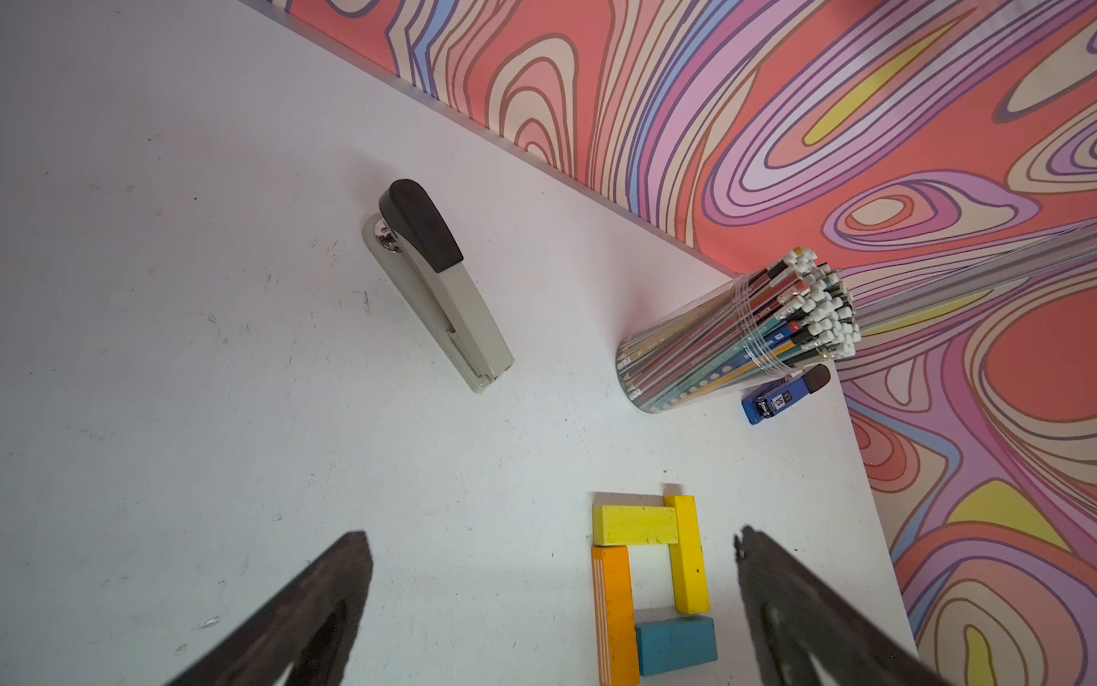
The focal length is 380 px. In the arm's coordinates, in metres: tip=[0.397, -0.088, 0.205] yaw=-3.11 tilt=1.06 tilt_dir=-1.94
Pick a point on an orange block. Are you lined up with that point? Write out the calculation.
Orange block: pixel (619, 661)
Spot straight below the gripper: (378, 548)
Offset right in the picture ≈ 0.177 m
Offset up in the picture ≈ -0.071 m
Picture right, in the arm's axes = (cos(yaw), sin(yaw)) = (cos(-3.11), sin(-3.11)) = (-1.000, -0.032)
Picture up, in the arm's axes = (-sin(yaw), cos(yaw)) = (0.032, -1.000)
Move = offset right × picture right + offset up × picture up = 0.177 × (-1.000, -0.032) + (-0.071) × (0.032, -1.000) = (-0.179, 0.065) m
New position = tip + move = (0.397, -0.088) + (-0.179, 0.065) = (0.218, -0.023) m
Distance to move = √((-0.179)² + 0.065²) = 0.190 m
Lined up (within 0.02 m)? 0.190 ≥ 0.02, so no
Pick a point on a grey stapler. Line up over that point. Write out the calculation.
Grey stapler: pixel (405, 234)
Spot straight below the gripper: (378, 548)
Offset right in the picture ≈ -0.027 m (as if seen from straight overhead; perspective puts the point's pixel right of the landing spot)
Offset up in the picture ≈ 0.177 m
Picture right, in the arm's axes = (cos(yaw), sin(yaw)) = (cos(-3.11), sin(-3.11)) = (-1.000, -0.032)
Picture up, in the arm's axes = (-sin(yaw), cos(yaw)) = (0.032, -1.000)
Move = offset right × picture right + offset up × picture up = -0.027 × (-1.000, -0.032) + 0.177 × (0.032, -1.000) = (0.033, -0.176) m
New position = tip + move = (0.397, -0.088) + (0.033, -0.176) = (0.430, -0.264) m
Distance to move = √(0.033² + (-0.176)²) = 0.179 m
Lined up before moving (within 0.02 m)? 0.179 ≥ 0.02, so no
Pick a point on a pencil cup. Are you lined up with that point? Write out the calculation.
Pencil cup: pixel (703, 353)
Spot straight below the gripper: (378, 548)
Offset right in the picture ≈ 0.207 m
Offset up in the picture ≈ 0.133 m
Picture right, in the arm's axes = (cos(yaw), sin(yaw)) = (cos(-3.11), sin(-3.11)) = (-1.000, -0.032)
Picture up, in the arm's axes = (-sin(yaw), cos(yaw)) = (0.032, -1.000)
Move = offset right × picture right + offset up × picture up = 0.207 × (-1.000, -0.032) + 0.133 × (0.032, -1.000) = (-0.203, -0.140) m
New position = tip + move = (0.397, -0.088) + (-0.203, -0.140) = (0.194, -0.228) m
Distance to move = √((-0.203)² + (-0.140)²) = 0.247 m
Lined up (within 0.02 m)? 0.247 ≥ 0.02, so no
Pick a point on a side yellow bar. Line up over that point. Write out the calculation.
Side yellow bar: pixel (687, 558)
Spot straight below the gripper: (378, 548)
Offset right in the picture ≈ 0.262 m
Offset up in the picture ≈ -0.011 m
Picture right, in the arm's axes = (cos(yaw), sin(yaw)) = (cos(-3.11), sin(-3.11)) = (-1.000, -0.032)
Picture up, in the arm's axes = (-sin(yaw), cos(yaw)) = (0.032, -1.000)
Move = offset right × picture right + offset up × picture up = 0.262 × (-1.000, -0.032) + (-0.011) × (0.032, -1.000) = (-0.262, 0.003) m
New position = tip + move = (0.397, -0.088) + (-0.262, 0.003) = (0.135, -0.085) m
Distance to move = √((-0.262)² + 0.003²) = 0.262 m
Lined up before moving (within 0.02 m)? 0.262 ≥ 0.02, so no
